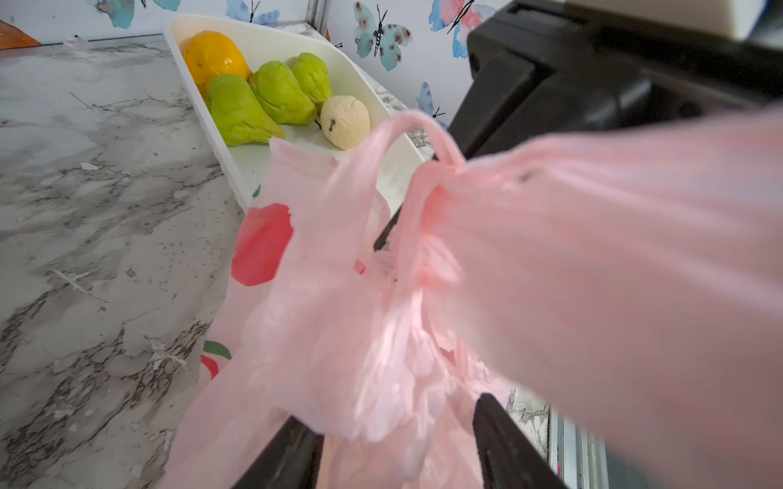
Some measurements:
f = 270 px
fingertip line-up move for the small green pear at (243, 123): 173 millimeters left / 67 millimeters up.
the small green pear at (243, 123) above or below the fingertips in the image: Above.
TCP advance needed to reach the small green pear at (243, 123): 278 millimeters.
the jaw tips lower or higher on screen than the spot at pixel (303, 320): Lower.
